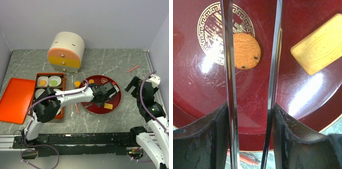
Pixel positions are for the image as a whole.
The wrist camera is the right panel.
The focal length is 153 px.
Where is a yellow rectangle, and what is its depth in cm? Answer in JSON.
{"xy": [324, 43], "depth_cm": 14.4}
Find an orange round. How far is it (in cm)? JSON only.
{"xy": [247, 51], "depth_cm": 16.7}
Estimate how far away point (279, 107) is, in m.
0.12
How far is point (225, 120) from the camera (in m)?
0.11
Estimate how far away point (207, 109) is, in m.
0.23
